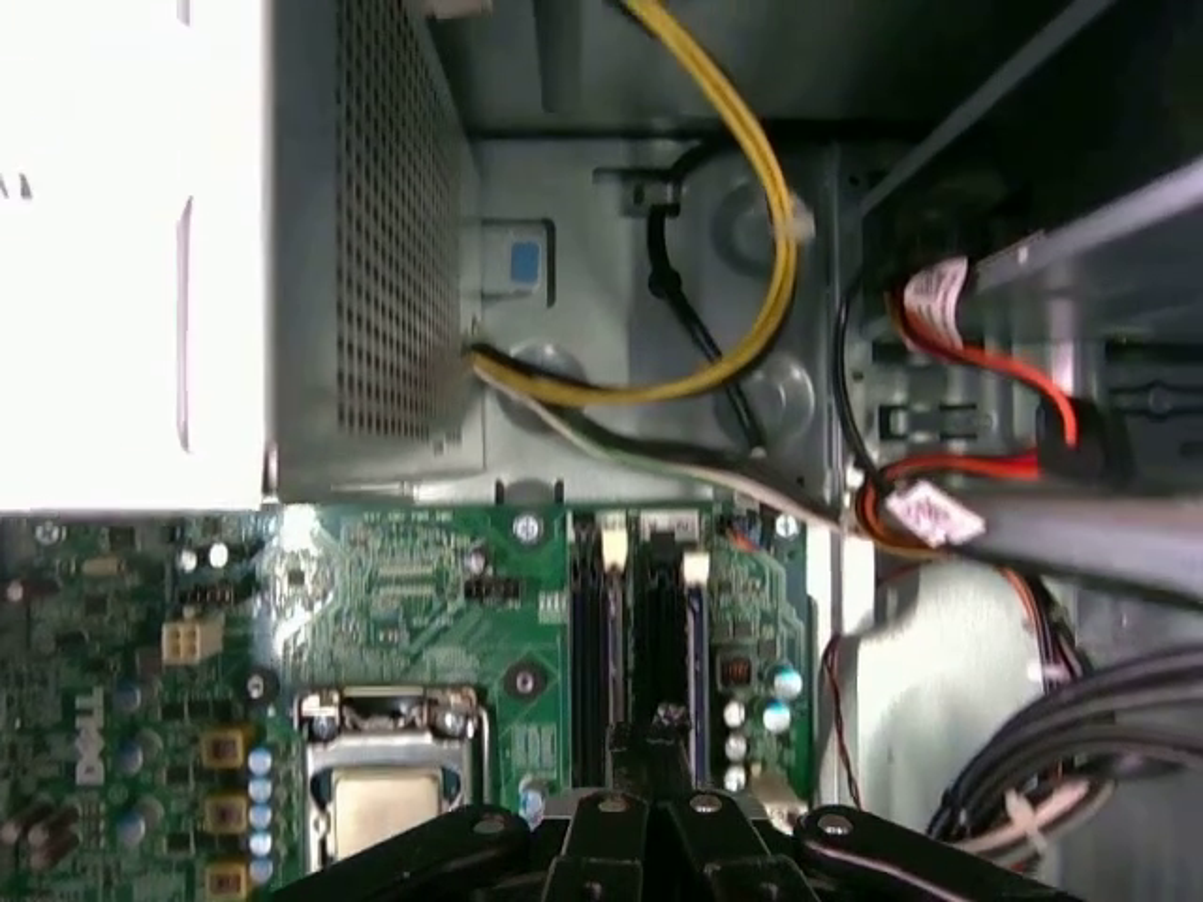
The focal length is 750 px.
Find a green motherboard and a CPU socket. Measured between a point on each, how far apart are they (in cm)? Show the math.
Green motherboard: pixel (215, 677), depth ≈ 20.7 cm
CPU socket: pixel (395, 752), depth ≈ 20.3 cm
Offset across the image ≈ 5.5 cm
Depth offset = 20.7 - 20.3 = 0.4 cm
Distance = sqrt(offset across the image^2 + depth offset^2) = sqrt(5.5^2 + 0.4^2) = 5.5 cm
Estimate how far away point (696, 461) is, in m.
0.208
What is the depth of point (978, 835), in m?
0.164
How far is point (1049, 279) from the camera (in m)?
0.143
